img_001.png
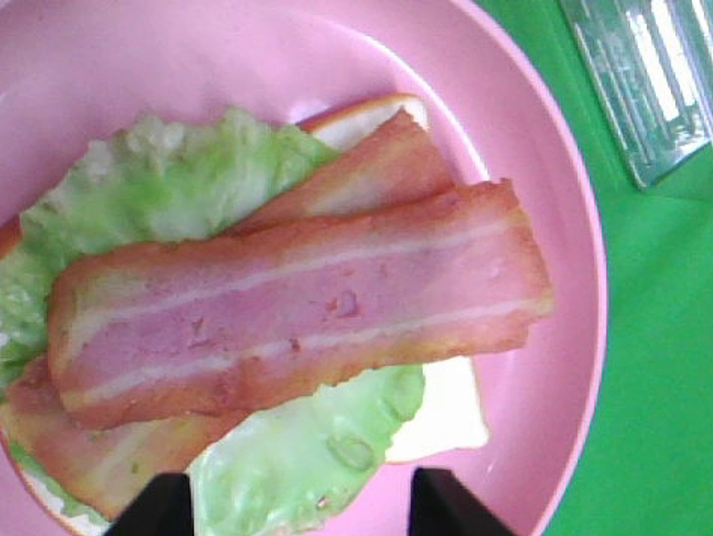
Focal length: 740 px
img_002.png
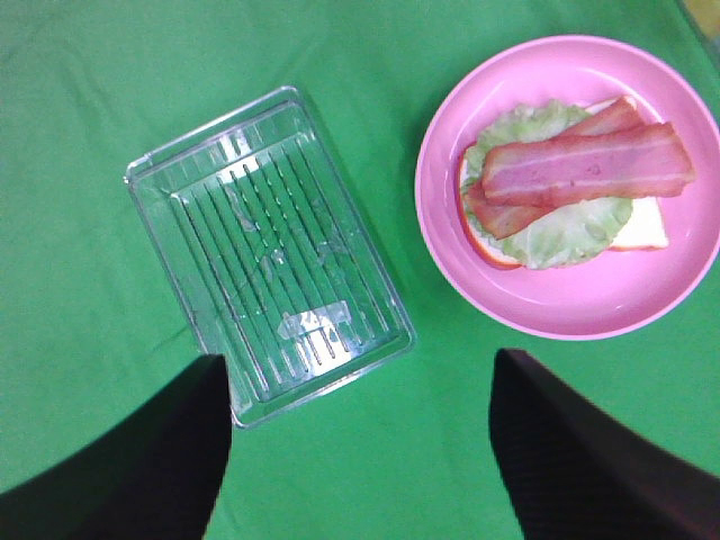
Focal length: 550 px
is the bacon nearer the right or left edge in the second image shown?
Right
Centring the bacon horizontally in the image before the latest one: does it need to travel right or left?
Right
